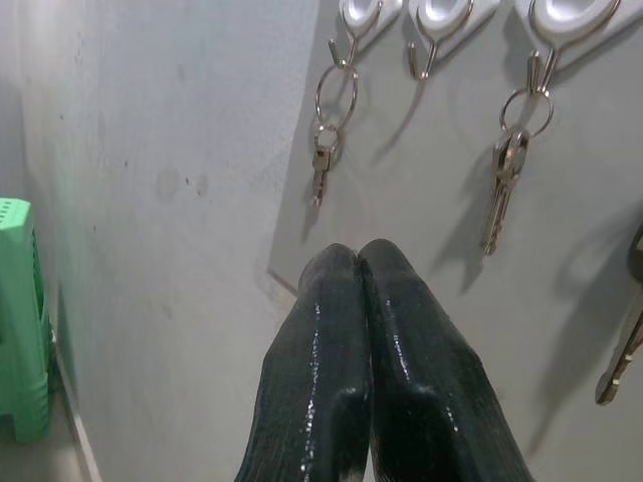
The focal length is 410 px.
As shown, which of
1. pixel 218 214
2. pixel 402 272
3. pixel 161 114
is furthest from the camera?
pixel 161 114

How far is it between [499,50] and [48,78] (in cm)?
112.4

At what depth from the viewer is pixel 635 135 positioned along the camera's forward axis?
0.151m

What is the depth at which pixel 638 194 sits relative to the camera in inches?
5.94

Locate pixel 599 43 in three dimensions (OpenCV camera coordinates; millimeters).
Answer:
(107, -73, 156)

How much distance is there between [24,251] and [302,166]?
91.6 centimetres

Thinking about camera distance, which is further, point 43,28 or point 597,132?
point 43,28

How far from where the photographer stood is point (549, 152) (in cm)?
17.2

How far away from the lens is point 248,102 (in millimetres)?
354

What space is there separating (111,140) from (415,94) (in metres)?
0.620

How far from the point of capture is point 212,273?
429mm

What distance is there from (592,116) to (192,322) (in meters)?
0.434

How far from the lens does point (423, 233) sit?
0.223m

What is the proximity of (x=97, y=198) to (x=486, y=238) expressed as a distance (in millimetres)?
768

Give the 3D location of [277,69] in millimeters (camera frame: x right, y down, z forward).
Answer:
(-33, -129, 319)

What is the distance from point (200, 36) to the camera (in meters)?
0.408

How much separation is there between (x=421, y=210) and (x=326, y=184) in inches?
3.16

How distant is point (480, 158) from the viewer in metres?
0.195

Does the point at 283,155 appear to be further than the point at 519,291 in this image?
Yes

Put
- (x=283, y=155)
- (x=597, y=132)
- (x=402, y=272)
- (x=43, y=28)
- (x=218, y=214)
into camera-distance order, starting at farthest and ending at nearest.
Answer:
1. (x=43, y=28)
2. (x=218, y=214)
3. (x=283, y=155)
4. (x=597, y=132)
5. (x=402, y=272)

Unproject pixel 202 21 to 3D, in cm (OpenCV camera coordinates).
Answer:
(-11.6, -21.1, 40.4)

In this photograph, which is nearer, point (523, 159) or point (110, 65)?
point (523, 159)

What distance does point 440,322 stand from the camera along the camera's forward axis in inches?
2.67
